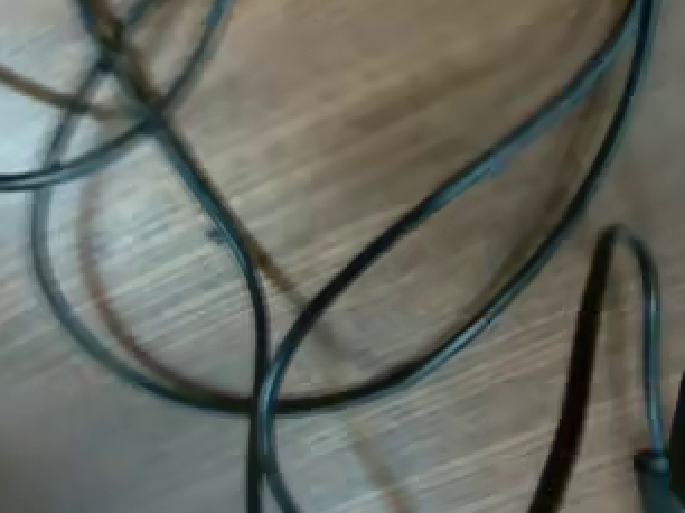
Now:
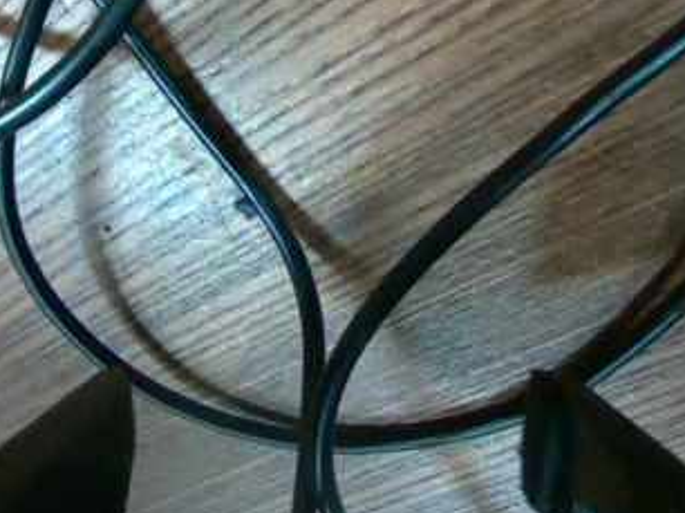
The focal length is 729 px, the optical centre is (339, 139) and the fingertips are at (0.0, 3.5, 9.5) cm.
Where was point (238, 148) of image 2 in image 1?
[210, 198]
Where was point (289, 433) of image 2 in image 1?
[228, 408]
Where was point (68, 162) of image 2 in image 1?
[77, 200]
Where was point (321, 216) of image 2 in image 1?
[265, 247]
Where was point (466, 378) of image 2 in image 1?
[357, 363]
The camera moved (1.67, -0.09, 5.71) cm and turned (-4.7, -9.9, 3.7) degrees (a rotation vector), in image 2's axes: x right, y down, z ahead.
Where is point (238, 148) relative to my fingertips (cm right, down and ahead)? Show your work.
In image 1: (210, 198)
Lens distortion: small
Without the rotation = (210, 198) rotated by (4.7, 9.9, -3.7) degrees = (340, 142)
Shift in x = 340 − 238 = 102 px
Pixels from centre = 340 − 339 = 1 px
Depth = (focal length × move right − pixels from centre × move ahead) / shift = (729 × 1.67 − 1 × 5.71) / 102 = (1217.43 − 5.71) / 102 = 1211.72 / 102 = 11.9 cm
Right of the camera = (x − centre x) × depth / focal length = (238 − 339) × 11.9 / 729 = -1.6 cm
Down from the camera = (y − centre y) × depth / focal length = (148 − 139) × 11.9 / 729 = 0.1 cm
Offset = (right, down, depth) − fingertips = (-1.6, 0.1, 11.9) − (0.0, 3.5, 9.5) = (-1.6, -3.4, 2.4) cm
Between the fingers? no
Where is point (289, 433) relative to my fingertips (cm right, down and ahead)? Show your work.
In image 1: (228, 408)
Lens distortion: small
Without the rotation = (228, 408) rotated by (4.7, 9.9, -3.7) degrees = (371, 342)
Shift in y = 342 − 433 = -91 px
Pixels from centre = 342 − 139 = 203 px
Depth = (focal length × move down − pixels from centre × move ahead) / shift = (729 × (-0.09) − 203 × 5.71) / (-91) = (-65.61 − 1159.13) / (-91) = -1224.74 / (-91) = 13.5 cm
Right of the camera = (x − centre x) × depth / focal length = (289 − 339) × 13.5 / 729 = -0.9 cm
Down from the camera = (y − centre y) × depth / focal length = (433 − 139) × 13.5 / 729 = 5.4 cm
Offset = (right, down, depth) − fingertips = (-0.9, 5.4, 13.5) − (0.0, 3.5, 9.5) = (-0.9, 1.9, 4.0) cm
Between the fingers? no
